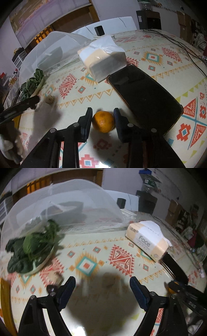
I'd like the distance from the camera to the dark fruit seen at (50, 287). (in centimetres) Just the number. 11.8
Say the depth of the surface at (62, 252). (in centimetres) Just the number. 20.2
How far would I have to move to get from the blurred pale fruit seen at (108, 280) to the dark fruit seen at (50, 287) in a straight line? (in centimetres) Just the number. 12.2
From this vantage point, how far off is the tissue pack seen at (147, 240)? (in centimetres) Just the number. 19.7
